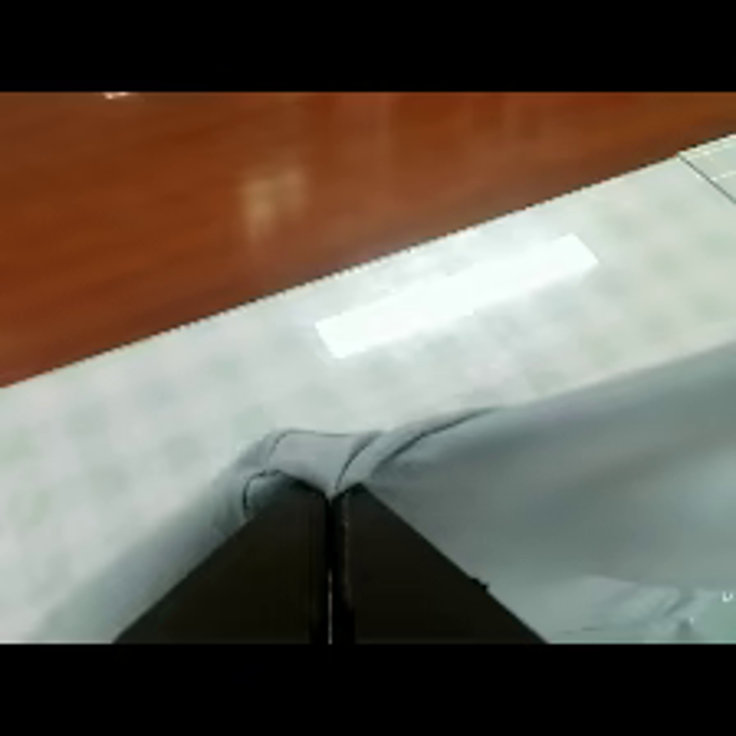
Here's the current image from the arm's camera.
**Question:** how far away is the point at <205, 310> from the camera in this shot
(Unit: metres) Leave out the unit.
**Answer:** 0.926

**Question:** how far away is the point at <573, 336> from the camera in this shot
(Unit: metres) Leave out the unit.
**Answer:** 0.882

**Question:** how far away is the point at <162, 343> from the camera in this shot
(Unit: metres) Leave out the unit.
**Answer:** 0.873

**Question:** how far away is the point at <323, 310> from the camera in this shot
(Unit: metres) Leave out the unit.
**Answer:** 0.904

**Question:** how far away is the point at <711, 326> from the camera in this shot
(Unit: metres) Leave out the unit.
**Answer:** 0.890

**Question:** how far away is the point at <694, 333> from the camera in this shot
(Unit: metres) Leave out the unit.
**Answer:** 0.883

